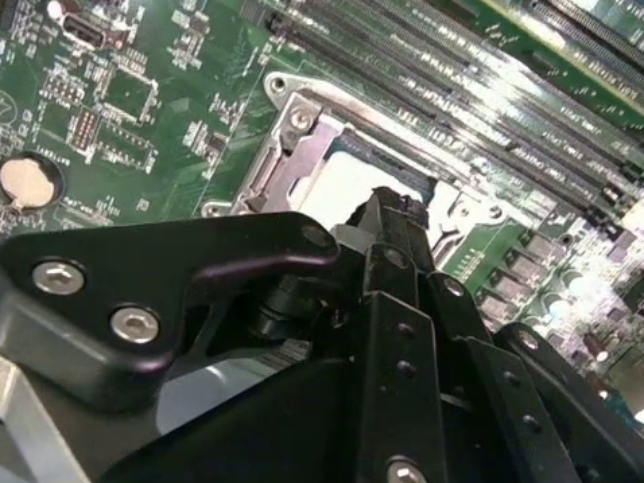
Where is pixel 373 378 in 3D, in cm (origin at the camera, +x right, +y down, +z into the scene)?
(0.7, 2.0, 7.6)

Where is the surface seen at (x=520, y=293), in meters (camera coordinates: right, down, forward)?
(0.083, 0.022, 0.218)

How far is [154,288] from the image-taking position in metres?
0.078

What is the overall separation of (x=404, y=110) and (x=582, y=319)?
0.119m

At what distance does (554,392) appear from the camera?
0.335 ft

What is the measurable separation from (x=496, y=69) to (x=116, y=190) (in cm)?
14.8

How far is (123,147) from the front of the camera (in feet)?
0.670

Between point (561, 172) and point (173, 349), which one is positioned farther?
point (561, 172)

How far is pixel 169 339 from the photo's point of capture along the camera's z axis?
7.1 cm

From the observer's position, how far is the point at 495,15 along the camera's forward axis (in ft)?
0.491

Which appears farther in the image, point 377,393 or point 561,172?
point 561,172

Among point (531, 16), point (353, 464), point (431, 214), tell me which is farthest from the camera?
point (431, 214)

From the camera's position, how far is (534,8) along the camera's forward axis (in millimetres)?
166

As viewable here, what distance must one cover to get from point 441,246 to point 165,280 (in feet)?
0.474

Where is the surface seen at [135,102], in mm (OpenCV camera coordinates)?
(-67, -50, 197)

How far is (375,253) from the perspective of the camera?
4.63 inches

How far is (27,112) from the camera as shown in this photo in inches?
7.93

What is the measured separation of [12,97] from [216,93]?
0.075 m

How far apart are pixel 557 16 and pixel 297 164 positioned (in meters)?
0.098

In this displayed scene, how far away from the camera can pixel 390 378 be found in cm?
7.7

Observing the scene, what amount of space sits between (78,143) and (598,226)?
0.195m

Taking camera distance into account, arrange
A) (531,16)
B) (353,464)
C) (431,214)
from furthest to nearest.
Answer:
(431,214) > (531,16) > (353,464)

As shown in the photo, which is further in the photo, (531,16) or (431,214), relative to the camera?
(431,214)
